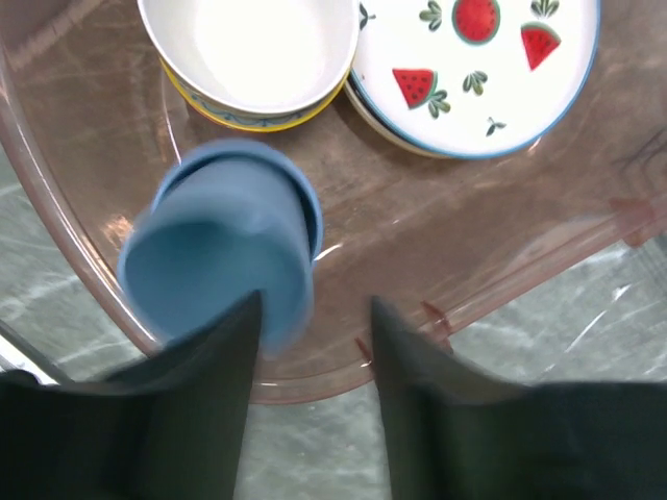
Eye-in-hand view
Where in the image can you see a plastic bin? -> (x=469, y=224)
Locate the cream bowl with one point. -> (x=250, y=42)
